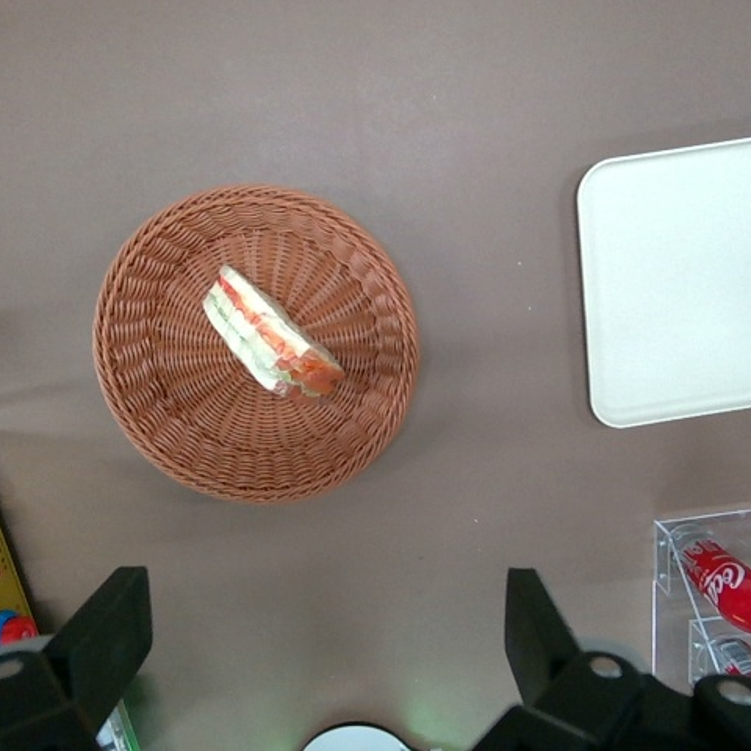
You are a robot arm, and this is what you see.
side offset from the gripper to the sandwich	Left 7.5 centimeters
the sandwich forward offset from the fingertips along the gripper's axis	34.3 centimeters
Up/down to aim the fingers at the sandwich (camera frame)	Up
